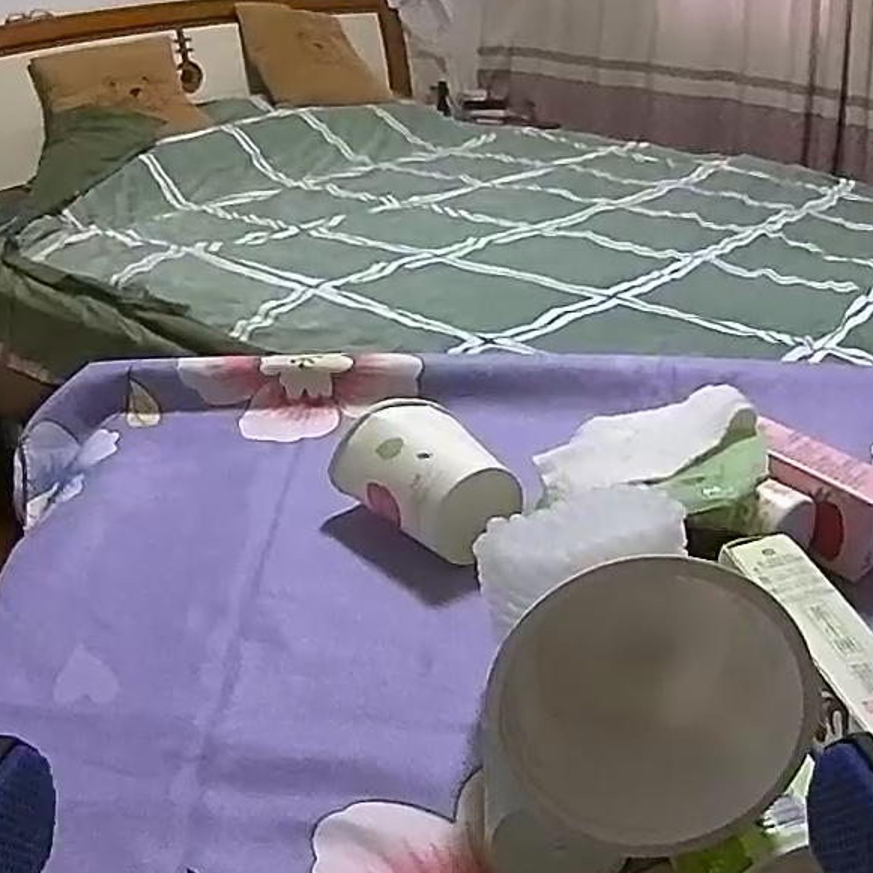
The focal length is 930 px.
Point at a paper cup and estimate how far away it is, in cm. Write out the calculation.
Pixel: (419, 477)
Edges: (394, 526), (462, 427)
Size in the image = √((462 - 394)² + (526 - 427)²) = 120 px
Physical size ≈ 6.3 cm
Depth = focal length · physical size / size in the image = 930 · 6.3 / 120 = 48.8 cm
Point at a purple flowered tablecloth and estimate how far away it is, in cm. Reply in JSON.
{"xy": [157, 649], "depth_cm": 41.5}
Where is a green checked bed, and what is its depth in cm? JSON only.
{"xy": [502, 244], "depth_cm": 162.5}
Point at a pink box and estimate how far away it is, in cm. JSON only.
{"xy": [840, 492], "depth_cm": 43.8}
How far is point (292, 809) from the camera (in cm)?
33.3
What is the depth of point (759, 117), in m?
2.94
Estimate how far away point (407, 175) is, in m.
2.19
